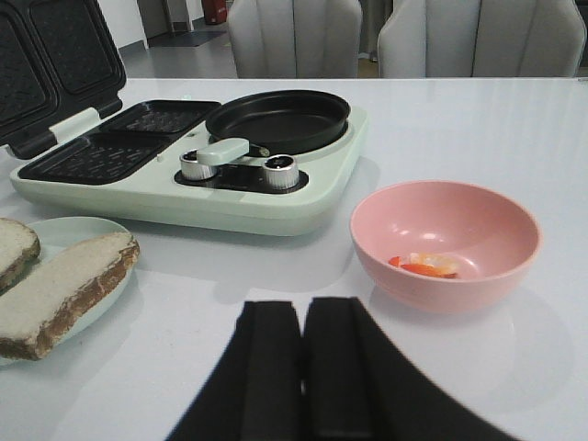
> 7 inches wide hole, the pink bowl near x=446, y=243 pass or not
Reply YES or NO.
YES.
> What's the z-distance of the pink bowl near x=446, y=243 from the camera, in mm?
The pink bowl near x=446, y=243 sits about 385 millimetres away.
